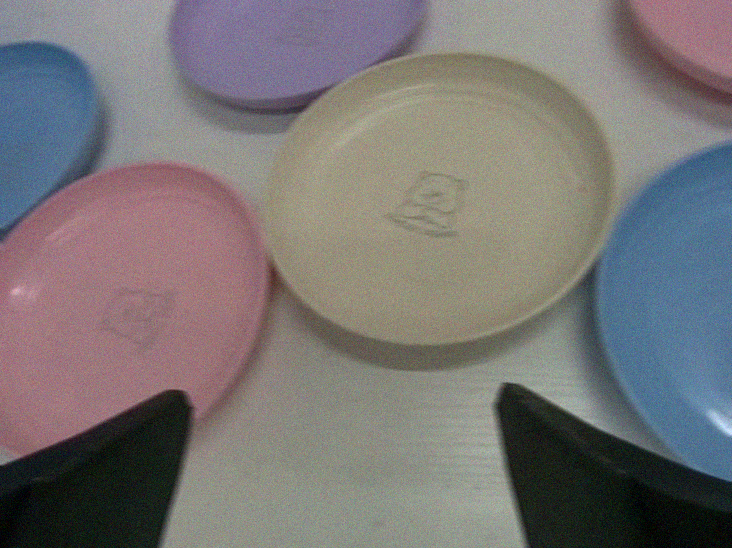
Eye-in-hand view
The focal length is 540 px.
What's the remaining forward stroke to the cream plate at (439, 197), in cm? About 18.9cm along the axis.
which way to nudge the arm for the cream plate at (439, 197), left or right My answer: right.
